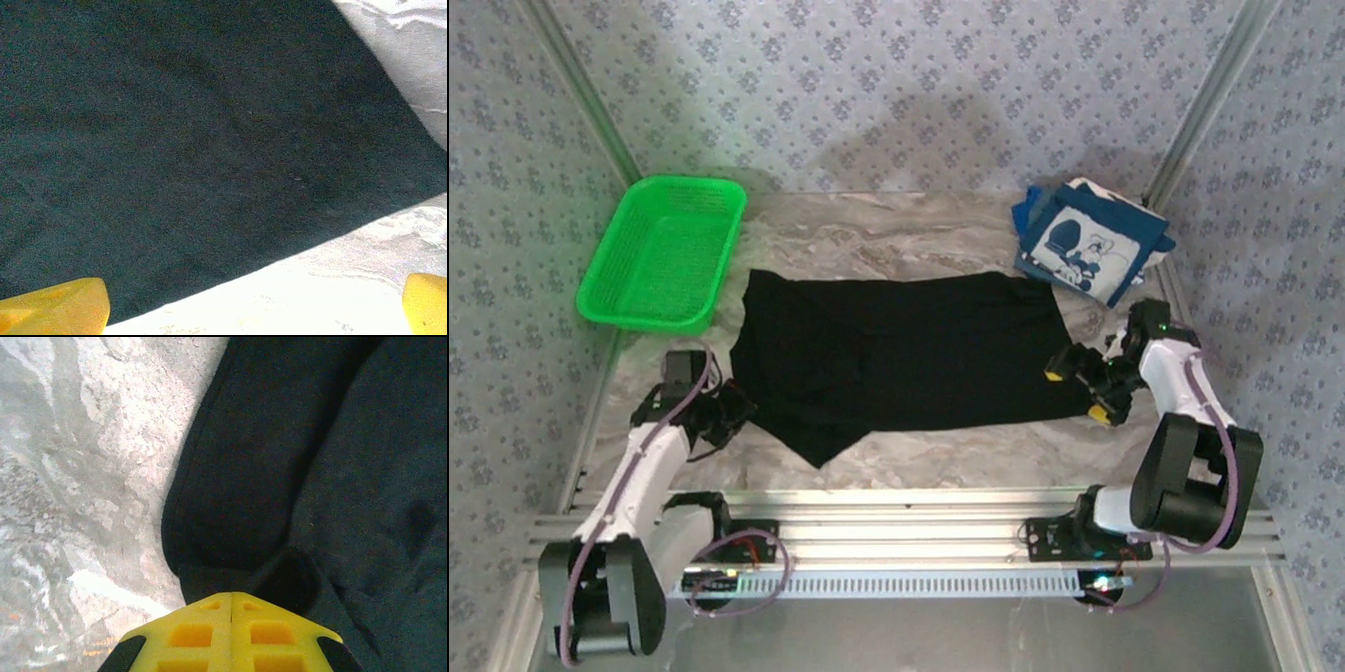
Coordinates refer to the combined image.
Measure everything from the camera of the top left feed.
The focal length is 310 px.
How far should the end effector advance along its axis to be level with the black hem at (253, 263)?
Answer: 6.4 centimetres
